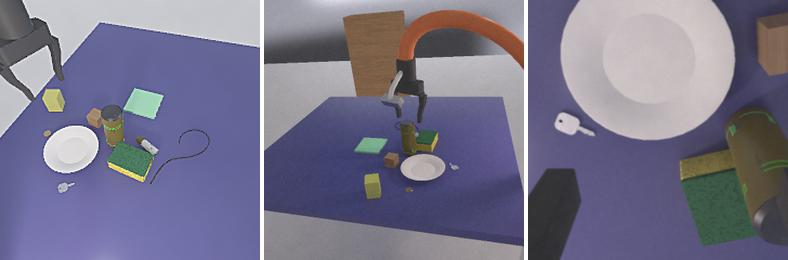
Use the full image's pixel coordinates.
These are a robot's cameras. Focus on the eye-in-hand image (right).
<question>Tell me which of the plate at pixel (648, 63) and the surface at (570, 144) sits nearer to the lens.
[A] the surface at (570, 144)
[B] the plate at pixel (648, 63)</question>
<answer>B</answer>
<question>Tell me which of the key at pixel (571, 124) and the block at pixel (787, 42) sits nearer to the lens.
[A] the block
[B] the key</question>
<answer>A</answer>
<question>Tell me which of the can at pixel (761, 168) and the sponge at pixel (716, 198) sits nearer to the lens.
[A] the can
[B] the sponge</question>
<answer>A</answer>
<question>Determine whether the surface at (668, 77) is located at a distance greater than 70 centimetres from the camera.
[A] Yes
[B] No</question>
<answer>B</answer>
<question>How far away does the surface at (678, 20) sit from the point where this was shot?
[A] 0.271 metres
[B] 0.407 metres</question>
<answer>A</answer>
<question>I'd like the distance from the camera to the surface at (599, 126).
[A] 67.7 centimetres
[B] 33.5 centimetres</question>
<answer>B</answer>
